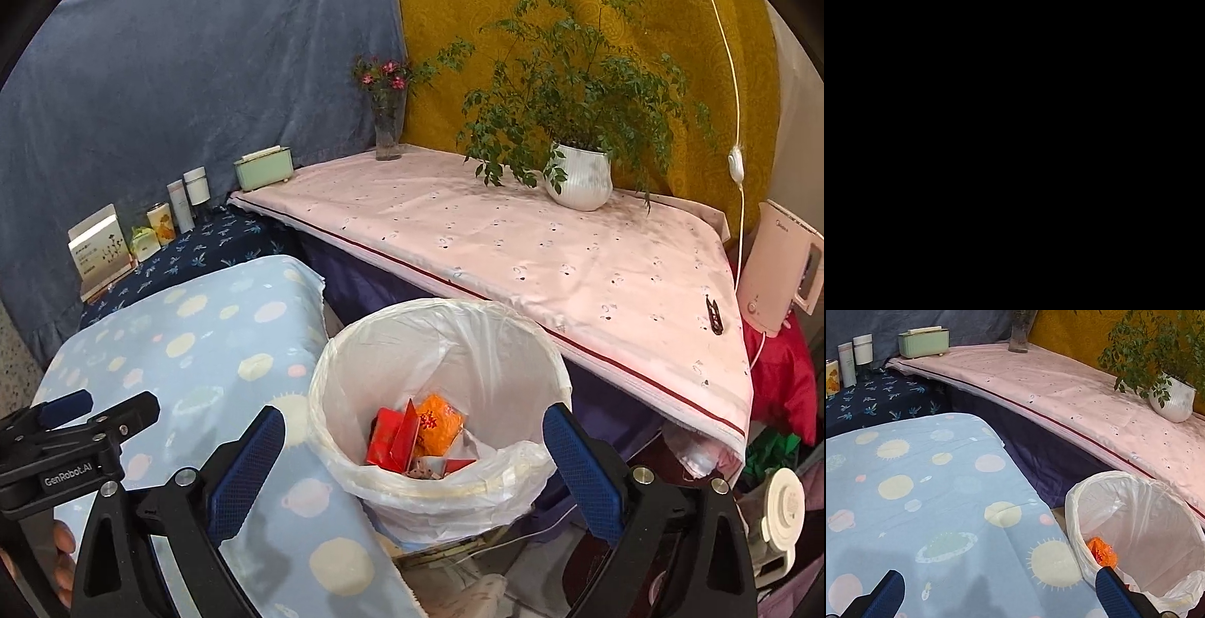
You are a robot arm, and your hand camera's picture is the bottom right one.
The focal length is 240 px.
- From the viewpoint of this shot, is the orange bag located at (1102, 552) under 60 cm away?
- Yes
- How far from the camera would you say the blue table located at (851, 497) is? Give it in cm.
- Estimated at 28.3 cm.
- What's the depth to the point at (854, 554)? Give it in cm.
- About 21.4 cm from the camera.
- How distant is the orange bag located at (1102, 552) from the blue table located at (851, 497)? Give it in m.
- roughly 0.451 m
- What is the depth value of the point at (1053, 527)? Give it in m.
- 0.289 m.
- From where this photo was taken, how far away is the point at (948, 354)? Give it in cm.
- Roughly 89.9 cm.
